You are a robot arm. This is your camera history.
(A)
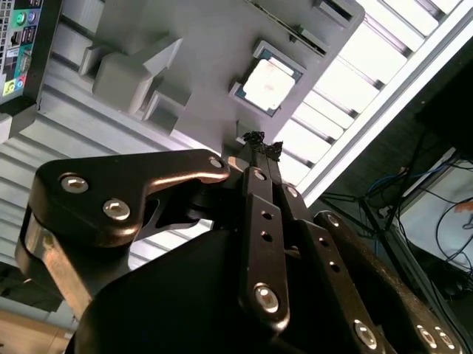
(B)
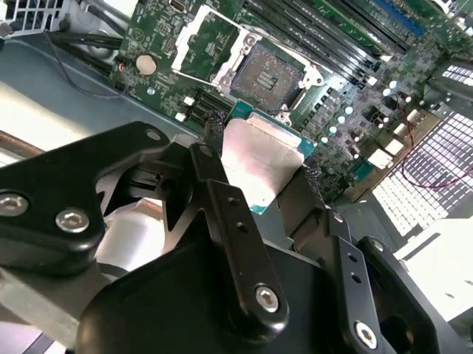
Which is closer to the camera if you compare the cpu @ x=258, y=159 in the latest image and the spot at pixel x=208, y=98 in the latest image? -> the cpu @ x=258, y=159 in the latest image
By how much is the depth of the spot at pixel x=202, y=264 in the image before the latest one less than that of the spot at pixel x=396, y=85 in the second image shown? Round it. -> 0.23 m
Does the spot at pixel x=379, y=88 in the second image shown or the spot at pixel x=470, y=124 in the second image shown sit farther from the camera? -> the spot at pixel x=379, y=88 in the second image shown
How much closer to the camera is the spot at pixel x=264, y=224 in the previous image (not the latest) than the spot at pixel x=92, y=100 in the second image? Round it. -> 0.19 m
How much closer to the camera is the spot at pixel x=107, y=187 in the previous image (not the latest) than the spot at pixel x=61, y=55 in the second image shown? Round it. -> 0.22 m
